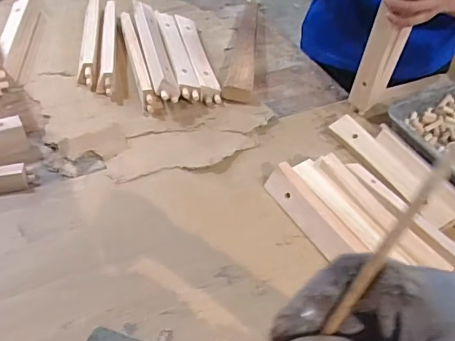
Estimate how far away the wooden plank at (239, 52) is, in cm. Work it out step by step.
Edge pixels: (249, 3), (238, 103)
Actual size ≈ 20.1 cm
Size in the image = √((249 − 238)² + (103 − 3)²) = 101 px
Focal length ≈ 440 px
Depth = focal length × actual size / size in the image = 440 × 20.1 / 101 = 87.6 cm
